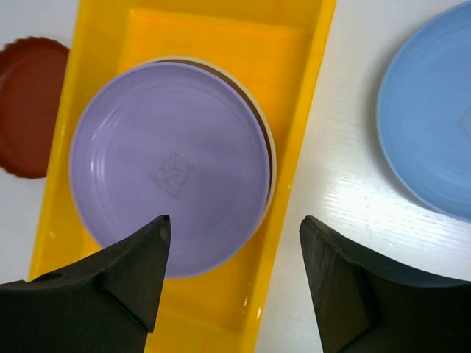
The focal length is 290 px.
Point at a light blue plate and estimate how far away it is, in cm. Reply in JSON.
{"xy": [434, 124], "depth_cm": 27.8}
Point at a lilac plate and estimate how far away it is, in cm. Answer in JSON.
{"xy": [171, 165], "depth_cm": 27.0}
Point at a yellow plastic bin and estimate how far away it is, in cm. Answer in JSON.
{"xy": [289, 140], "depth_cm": 25.8}
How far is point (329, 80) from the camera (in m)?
0.301
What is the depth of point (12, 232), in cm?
37.8
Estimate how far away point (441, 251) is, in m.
0.282
